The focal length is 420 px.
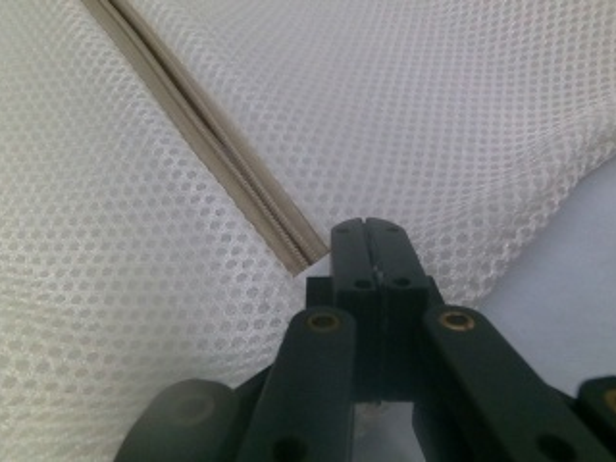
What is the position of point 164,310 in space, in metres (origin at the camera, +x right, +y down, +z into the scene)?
(-0.030, 0.017, 0.089)

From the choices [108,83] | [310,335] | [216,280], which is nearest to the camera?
[310,335]

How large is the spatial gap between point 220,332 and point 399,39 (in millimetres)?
130

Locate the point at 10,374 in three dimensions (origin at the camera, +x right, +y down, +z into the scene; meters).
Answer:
(-0.056, 0.027, 0.081)

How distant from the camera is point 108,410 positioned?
0.079 metres

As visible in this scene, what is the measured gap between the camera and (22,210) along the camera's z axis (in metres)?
0.104

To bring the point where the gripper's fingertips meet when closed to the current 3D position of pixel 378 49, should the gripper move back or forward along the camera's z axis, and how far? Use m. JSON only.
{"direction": "forward", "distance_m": 0.044}

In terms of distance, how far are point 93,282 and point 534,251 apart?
10.2cm

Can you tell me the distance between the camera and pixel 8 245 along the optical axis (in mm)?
99

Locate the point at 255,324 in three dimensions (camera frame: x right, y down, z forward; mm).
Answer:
(-11, 19, 86)

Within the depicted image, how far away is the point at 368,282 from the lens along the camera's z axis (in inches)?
2.94

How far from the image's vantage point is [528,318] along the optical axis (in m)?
0.108

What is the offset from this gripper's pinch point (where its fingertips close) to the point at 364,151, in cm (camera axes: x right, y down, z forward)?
(0.2, -2.9, 0.7)

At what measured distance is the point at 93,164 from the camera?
11.2 cm

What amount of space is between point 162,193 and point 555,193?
9.7 cm

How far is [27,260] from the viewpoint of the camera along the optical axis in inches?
3.79

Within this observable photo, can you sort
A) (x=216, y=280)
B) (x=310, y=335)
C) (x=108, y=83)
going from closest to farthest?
1. (x=310, y=335)
2. (x=216, y=280)
3. (x=108, y=83)

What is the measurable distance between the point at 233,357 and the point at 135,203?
4.5 cm

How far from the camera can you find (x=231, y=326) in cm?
8.7

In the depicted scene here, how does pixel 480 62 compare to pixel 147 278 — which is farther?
pixel 480 62

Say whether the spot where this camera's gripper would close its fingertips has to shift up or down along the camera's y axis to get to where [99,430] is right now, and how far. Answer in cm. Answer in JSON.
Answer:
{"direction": "down", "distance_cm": 3.0}

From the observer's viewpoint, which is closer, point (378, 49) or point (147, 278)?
point (147, 278)

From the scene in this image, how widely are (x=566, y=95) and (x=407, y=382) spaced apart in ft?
0.373

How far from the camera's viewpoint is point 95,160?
11.2 centimetres

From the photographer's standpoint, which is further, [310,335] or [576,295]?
[576,295]

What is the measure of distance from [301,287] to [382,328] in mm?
22

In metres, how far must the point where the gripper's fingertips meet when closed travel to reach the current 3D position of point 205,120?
0.060
